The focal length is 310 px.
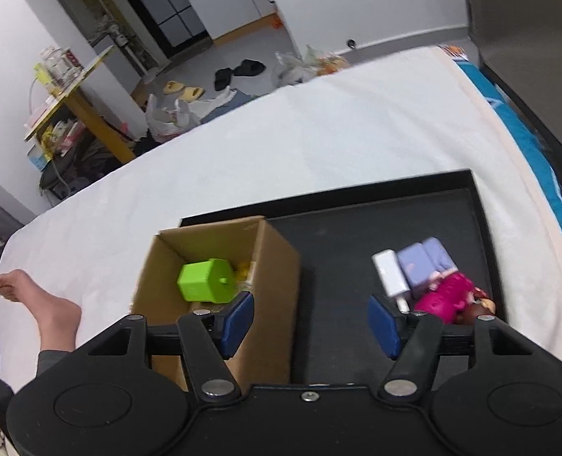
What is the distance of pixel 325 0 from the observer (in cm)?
112.8

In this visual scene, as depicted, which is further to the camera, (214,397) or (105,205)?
(105,205)

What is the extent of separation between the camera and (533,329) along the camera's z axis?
202mm

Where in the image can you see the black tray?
(480, 215)

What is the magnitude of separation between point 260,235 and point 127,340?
20.1 centimetres

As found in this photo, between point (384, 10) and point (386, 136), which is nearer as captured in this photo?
point (386, 136)

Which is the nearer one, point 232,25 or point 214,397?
point 214,397

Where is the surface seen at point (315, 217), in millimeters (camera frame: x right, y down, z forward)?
(44, -13, 395)

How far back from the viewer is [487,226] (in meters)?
0.259

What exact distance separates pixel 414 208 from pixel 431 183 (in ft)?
0.119

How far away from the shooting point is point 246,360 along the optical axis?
0.735 feet

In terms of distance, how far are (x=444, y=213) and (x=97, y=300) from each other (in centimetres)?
60.3

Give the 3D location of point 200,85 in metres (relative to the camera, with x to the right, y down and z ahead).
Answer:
(-0.586, -1.002, 1.980)

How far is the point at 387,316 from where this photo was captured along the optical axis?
3.81 inches

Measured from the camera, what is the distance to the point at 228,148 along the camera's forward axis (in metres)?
0.575

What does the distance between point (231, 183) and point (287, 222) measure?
15.2 centimetres

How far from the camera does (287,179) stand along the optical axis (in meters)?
0.459

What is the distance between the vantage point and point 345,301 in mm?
318
